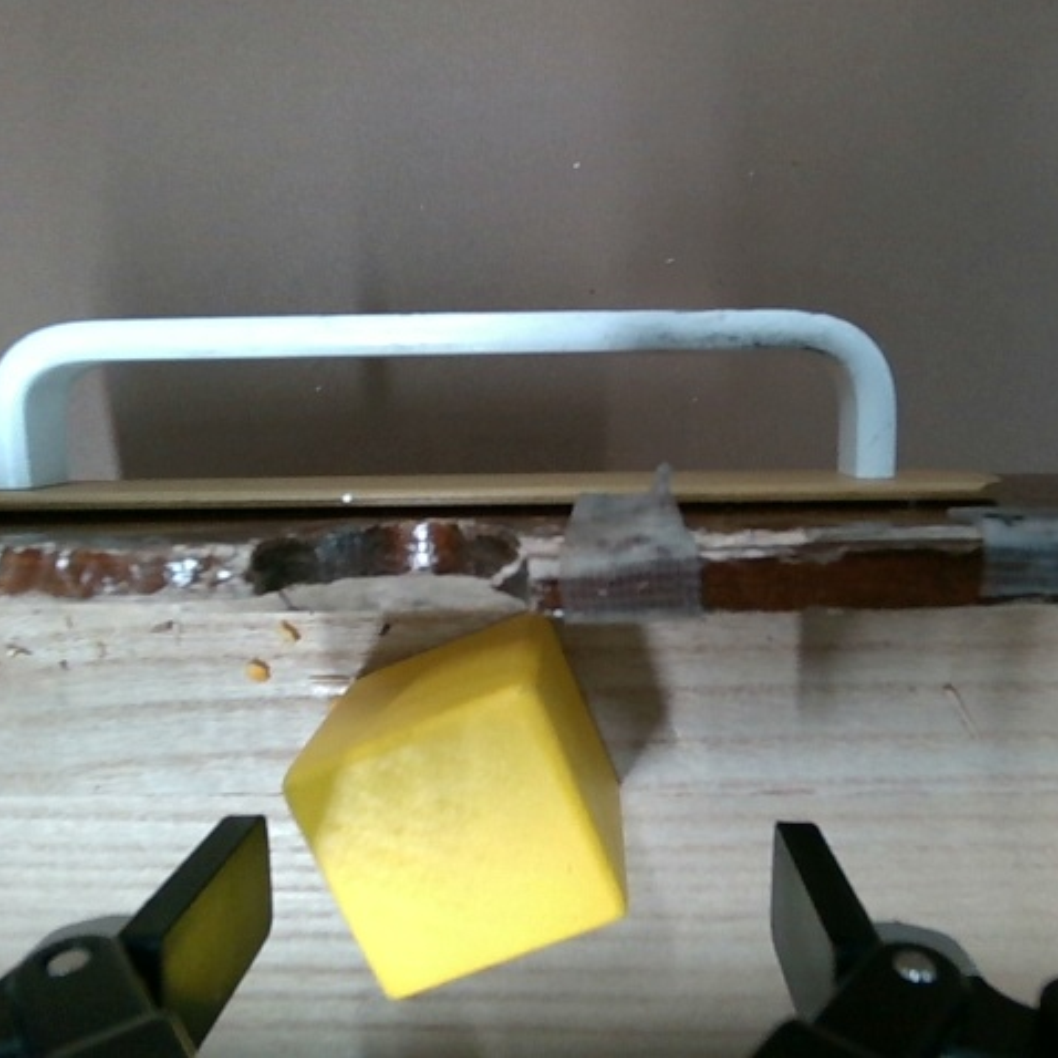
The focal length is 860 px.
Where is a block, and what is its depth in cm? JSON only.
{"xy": [459, 806], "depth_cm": 15.2}
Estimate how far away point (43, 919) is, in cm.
21.5
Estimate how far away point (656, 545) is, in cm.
12.6
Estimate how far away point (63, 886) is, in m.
0.213
